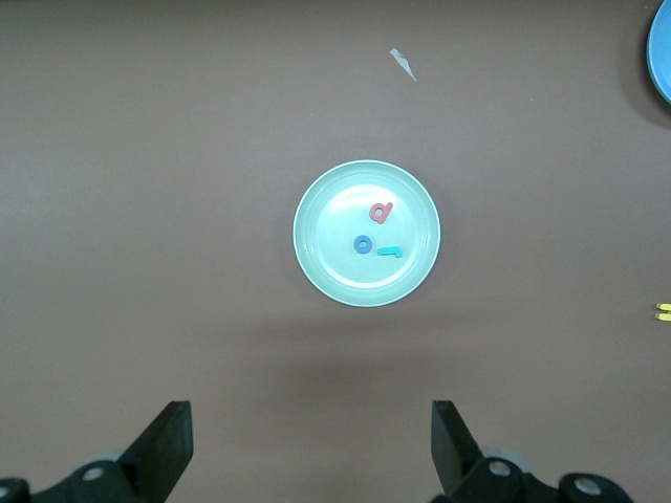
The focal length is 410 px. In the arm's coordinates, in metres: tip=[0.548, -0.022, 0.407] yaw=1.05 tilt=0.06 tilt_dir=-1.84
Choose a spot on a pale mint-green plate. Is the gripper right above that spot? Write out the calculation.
Pale mint-green plate: at (360, 271)
Spot straight below the gripper: (347, 270)
Gap right in the image ≈ 0.018 m
Gap up in the image ≈ -0.001 m
Image right, in the arm's axes = (cos(yaw), sin(yaw)) = (cos(1.05), sin(1.05)) = (0.498, 0.867)
Image up, in the arm's axes = (-sin(yaw), cos(yaw)) = (-0.867, 0.498)
Move = gap right · image right + gap up · image up = 0.018 · (0.498, 0.867) + (-0.001) · (-0.867, 0.498) = (0.010, 0.015) m
Target = tip + move = (0.548, -0.022) + (0.010, 0.015) = (0.558, -0.007) m
Distance to move = √(0.010² + 0.015²) = 0.018 m
Lined up (within 0.02 m)? 0.018 < 0.02, so yes
